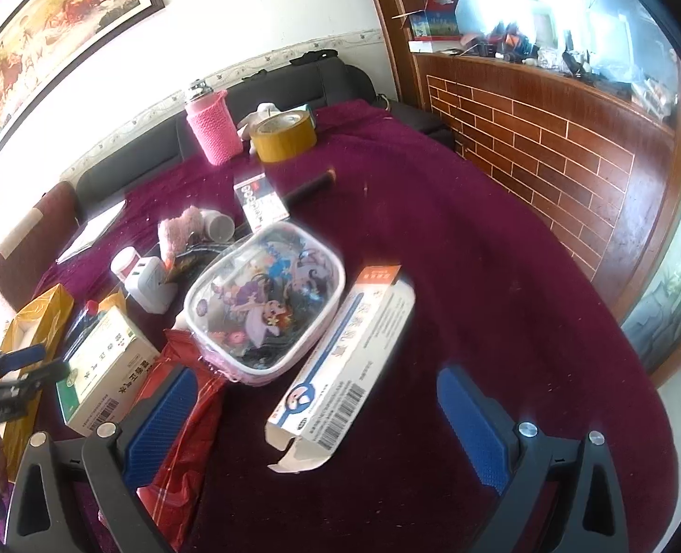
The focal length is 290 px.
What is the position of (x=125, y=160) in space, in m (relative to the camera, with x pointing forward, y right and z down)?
(1.187, -1.189, -0.679)

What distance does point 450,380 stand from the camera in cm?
9.6

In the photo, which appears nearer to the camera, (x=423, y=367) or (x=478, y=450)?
(x=478, y=450)

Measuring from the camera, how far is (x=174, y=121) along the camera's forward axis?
3.903 ft

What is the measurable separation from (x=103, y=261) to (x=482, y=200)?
55.3cm

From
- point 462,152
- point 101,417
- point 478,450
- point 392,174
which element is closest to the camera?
point 478,450

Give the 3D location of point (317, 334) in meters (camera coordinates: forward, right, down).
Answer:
(0.165, -0.013, 0.034)

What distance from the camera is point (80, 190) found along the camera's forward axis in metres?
1.148

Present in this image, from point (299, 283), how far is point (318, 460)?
0.101 meters

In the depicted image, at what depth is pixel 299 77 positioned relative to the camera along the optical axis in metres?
1.237

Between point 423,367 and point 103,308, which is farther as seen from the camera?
point 103,308

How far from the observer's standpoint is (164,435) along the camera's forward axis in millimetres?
70

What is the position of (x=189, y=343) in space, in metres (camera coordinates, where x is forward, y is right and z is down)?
(0.178, -0.106, 0.047)

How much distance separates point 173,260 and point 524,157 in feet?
3.020

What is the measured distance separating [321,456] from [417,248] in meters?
0.163

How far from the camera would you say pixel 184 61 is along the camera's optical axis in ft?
3.615

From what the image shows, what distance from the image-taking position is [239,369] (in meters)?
0.136

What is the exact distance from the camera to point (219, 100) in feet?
1.393

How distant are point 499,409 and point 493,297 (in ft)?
0.378

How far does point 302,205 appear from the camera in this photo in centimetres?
30.6

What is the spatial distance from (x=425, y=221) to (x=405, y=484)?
20.2 centimetres

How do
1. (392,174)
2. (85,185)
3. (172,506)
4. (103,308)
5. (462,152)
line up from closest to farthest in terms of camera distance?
(172,506) → (103,308) → (392,174) → (462,152) → (85,185)

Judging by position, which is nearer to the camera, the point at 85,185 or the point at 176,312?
the point at 176,312
